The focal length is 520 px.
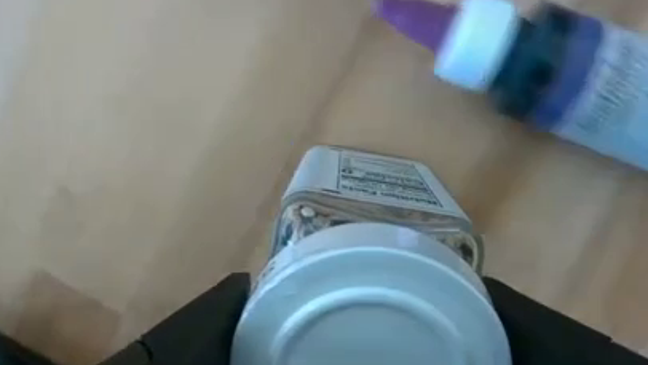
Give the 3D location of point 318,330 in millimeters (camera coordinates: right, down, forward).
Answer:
(-1, 22, 76)

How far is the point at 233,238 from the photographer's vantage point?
0.165m

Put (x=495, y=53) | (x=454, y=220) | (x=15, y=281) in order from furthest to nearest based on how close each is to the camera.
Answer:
(x=15, y=281), (x=495, y=53), (x=454, y=220)

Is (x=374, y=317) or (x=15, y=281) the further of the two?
(x=15, y=281)

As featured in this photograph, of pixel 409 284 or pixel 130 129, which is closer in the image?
pixel 409 284

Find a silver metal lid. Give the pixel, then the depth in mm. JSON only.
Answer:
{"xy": [371, 356], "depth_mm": 76}

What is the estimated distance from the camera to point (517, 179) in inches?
6.21

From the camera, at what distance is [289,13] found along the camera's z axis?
15.9 cm

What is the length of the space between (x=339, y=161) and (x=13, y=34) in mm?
118

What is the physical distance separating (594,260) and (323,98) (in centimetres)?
9.7

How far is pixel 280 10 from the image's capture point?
0.522 ft

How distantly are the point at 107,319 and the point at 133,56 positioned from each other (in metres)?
0.087

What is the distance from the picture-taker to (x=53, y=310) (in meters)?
0.171

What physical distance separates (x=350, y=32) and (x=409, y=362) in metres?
0.110

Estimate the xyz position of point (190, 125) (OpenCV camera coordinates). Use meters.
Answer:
(-0.042, -0.018, 0.163)

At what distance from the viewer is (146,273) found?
0.167 metres

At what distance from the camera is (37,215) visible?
0.169 meters

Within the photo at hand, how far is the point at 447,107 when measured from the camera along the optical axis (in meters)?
0.158
